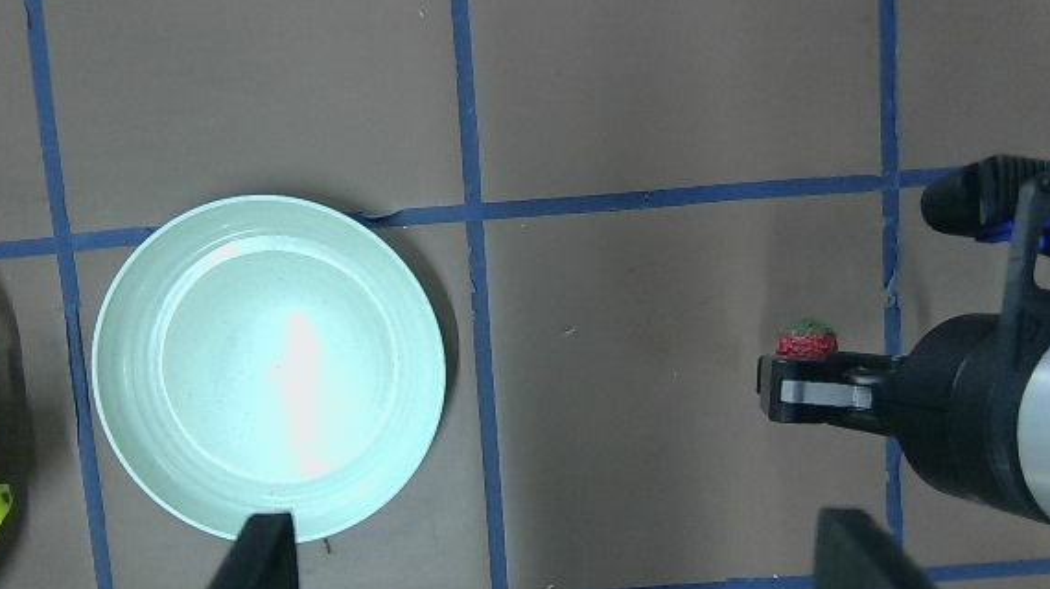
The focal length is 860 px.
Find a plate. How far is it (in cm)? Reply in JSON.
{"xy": [269, 352], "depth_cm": 49.8}
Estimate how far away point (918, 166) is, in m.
0.491
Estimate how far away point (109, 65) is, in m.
0.486
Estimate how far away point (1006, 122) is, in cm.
48.8
